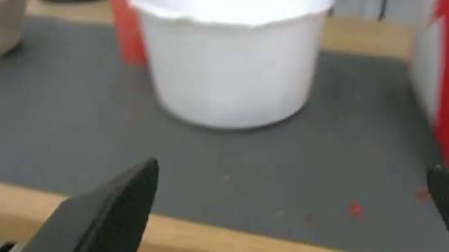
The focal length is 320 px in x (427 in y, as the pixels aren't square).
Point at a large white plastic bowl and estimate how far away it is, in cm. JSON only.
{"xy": [232, 37], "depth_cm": 29.0}
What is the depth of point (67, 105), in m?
0.367
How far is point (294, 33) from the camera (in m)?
0.309
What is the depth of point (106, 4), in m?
0.763
